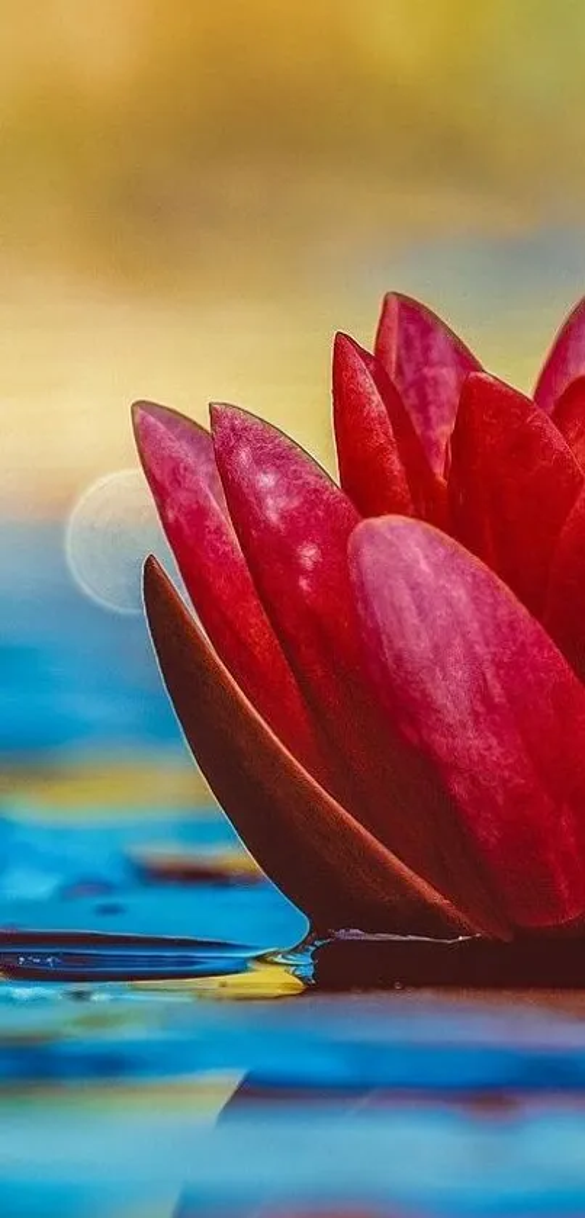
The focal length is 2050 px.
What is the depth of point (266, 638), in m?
0.190
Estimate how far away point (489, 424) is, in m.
0.182
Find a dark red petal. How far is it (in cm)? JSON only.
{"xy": [330, 642], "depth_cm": 18.3}
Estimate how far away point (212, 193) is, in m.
0.235
